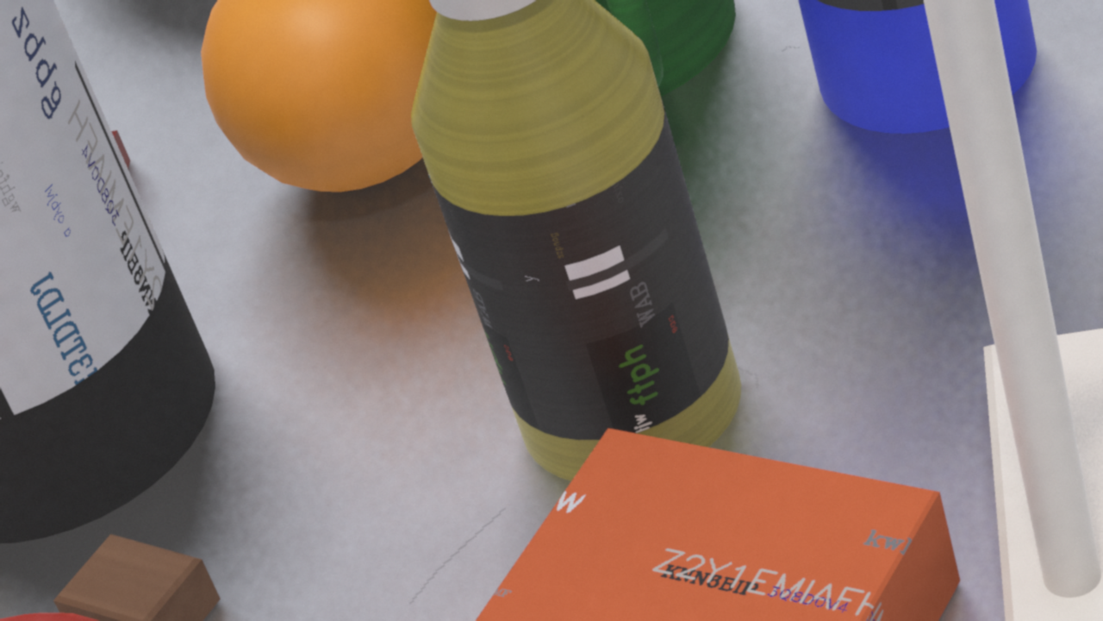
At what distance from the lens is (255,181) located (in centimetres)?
80.7

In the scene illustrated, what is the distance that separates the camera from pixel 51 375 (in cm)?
68.2

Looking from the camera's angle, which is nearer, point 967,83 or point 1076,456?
point 967,83

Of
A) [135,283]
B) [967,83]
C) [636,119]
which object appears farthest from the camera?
[135,283]

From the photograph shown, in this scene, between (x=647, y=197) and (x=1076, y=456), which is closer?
(x=1076, y=456)

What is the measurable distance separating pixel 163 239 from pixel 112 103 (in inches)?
3.17

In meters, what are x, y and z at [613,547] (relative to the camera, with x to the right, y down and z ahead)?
(0.014, 0.052, 0.610)

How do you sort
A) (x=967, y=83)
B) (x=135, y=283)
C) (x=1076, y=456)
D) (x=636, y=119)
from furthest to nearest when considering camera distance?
1. (x=135, y=283)
2. (x=636, y=119)
3. (x=1076, y=456)
4. (x=967, y=83)

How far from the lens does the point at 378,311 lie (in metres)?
0.745

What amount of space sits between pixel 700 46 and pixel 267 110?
0.412 ft

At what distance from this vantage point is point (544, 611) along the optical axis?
0.601 metres

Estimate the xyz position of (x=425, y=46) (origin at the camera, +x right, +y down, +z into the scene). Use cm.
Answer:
(-3.4, -7.1, 75.6)

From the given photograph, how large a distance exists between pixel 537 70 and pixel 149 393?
15.8 cm

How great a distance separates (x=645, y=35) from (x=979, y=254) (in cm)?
21.3

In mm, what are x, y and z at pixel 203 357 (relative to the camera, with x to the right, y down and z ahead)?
(-91, 12, 734)

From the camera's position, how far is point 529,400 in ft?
2.172

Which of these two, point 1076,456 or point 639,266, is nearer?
point 1076,456

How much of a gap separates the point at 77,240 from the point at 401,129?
11.6 cm

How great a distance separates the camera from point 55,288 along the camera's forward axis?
672 millimetres

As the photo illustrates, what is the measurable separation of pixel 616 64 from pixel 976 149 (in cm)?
12.1

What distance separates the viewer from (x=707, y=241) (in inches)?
28.84

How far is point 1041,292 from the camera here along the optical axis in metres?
0.539

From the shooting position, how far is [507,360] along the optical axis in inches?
25.89
